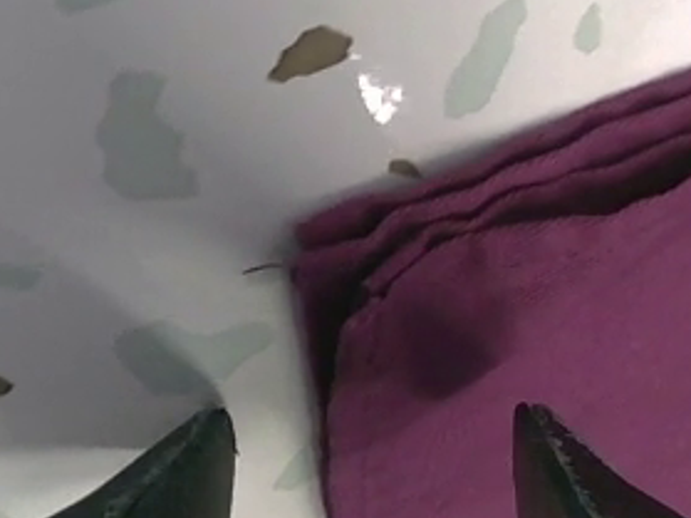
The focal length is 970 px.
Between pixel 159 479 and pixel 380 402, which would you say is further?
pixel 380 402

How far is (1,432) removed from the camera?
0.455 feet

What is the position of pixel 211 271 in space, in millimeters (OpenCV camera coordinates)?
(-18, 2, 132)

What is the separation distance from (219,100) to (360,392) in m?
0.06

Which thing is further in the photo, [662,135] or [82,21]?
[662,135]

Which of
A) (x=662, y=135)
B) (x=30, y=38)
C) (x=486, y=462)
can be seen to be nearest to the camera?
(x=30, y=38)

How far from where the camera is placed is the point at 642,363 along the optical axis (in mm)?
176

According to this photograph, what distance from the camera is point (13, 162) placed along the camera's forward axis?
0.369 feet

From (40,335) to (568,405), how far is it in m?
0.10

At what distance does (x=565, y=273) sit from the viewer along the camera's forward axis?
154 mm

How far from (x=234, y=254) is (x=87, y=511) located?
4.1cm

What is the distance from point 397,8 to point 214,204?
34 mm

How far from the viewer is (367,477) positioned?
0.17 m

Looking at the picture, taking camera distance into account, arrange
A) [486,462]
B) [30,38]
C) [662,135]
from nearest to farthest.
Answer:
[30,38], [662,135], [486,462]

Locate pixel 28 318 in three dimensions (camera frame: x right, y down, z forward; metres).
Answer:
(-0.040, 0.008, 0.127)

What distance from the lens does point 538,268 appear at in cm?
15.1

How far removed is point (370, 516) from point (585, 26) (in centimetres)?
9.8

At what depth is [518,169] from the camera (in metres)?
0.14

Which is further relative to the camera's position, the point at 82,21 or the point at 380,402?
the point at 380,402

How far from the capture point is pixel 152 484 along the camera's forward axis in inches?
4.31

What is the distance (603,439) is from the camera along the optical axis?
187 mm

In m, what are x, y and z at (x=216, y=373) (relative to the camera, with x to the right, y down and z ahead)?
(-0.019, 0.017, 0.145)

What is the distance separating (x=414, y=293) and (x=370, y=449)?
0.04 m
